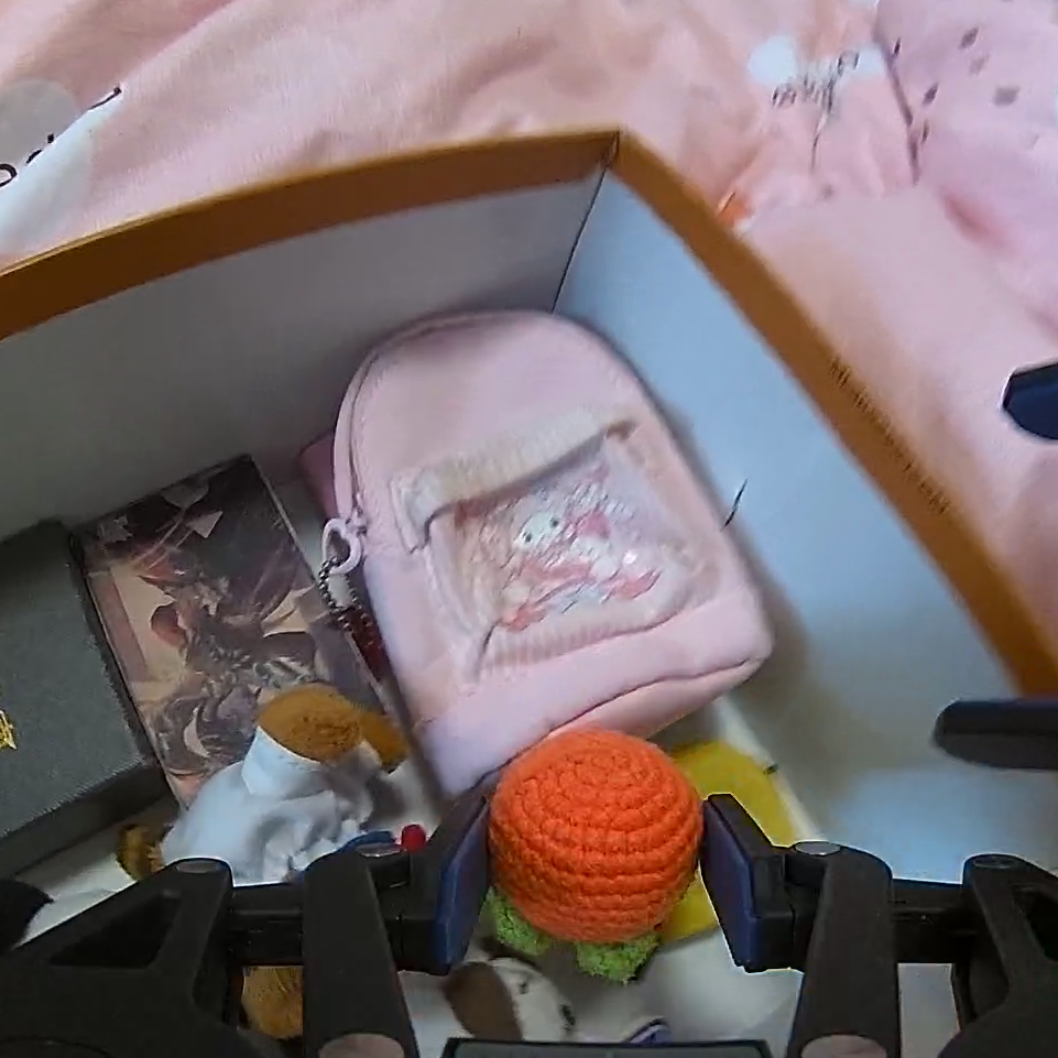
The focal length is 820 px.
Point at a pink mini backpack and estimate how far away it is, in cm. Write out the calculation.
Position in the image: (556, 573)
Edges: (372, 606), (681, 458)
Apparent size = √((681 − 372)² + (606 − 458)²) = 343 px
Real size ≈ 8.3 cm
Distance from the camera = focal length × real size / apparent size = 820 × 8.3 / 343 = 19.8 cm
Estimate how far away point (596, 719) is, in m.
0.171
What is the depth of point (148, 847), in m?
0.170
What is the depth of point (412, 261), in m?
0.183
